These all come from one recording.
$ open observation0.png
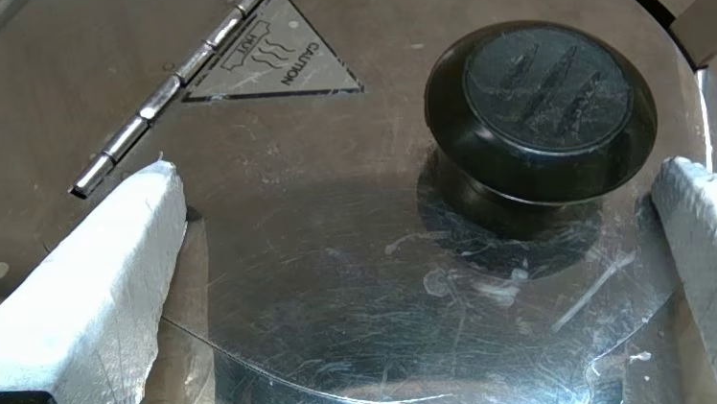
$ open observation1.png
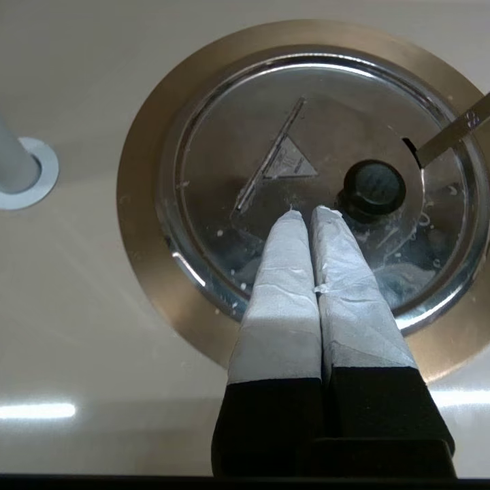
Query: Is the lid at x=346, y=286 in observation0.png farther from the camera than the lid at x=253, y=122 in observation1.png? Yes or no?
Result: No
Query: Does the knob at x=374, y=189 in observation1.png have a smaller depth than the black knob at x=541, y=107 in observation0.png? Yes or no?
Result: No
